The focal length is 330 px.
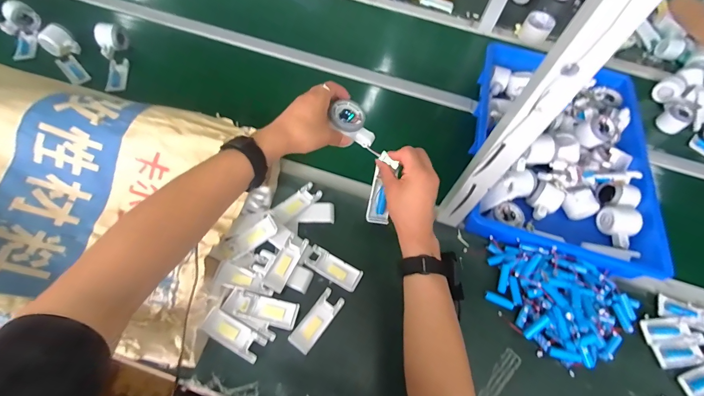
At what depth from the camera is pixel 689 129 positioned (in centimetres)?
93.2

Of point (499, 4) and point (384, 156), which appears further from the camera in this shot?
point (499, 4)

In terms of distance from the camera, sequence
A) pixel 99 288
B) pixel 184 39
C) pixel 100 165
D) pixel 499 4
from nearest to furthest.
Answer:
pixel 99 288, pixel 100 165, pixel 499 4, pixel 184 39

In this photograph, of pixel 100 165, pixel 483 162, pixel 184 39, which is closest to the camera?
pixel 483 162

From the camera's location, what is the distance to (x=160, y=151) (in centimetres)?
56.5

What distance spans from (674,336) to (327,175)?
72.3cm

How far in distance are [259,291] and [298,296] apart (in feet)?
0.227

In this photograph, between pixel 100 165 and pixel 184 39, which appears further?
pixel 184 39

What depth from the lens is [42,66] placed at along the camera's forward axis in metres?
0.905

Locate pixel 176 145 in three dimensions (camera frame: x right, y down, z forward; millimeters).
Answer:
(-306, -91, 569)

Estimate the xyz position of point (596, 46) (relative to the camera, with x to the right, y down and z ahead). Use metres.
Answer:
(0.232, -0.144, 0.323)

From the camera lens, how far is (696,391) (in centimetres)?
56.7

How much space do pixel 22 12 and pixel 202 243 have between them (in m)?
0.915

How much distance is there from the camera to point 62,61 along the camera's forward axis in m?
0.823

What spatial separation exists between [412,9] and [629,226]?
2.877ft

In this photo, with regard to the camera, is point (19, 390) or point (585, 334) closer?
point (19, 390)

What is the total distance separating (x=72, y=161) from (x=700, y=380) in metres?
1.147

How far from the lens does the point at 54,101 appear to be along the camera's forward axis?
0.559m

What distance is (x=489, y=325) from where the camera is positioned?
1.964 ft

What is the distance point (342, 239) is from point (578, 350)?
1.459 feet

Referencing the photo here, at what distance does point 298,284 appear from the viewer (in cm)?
58.2

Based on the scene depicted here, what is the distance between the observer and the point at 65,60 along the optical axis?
82.2 centimetres

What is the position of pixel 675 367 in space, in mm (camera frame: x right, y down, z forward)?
(562, 296, 585)
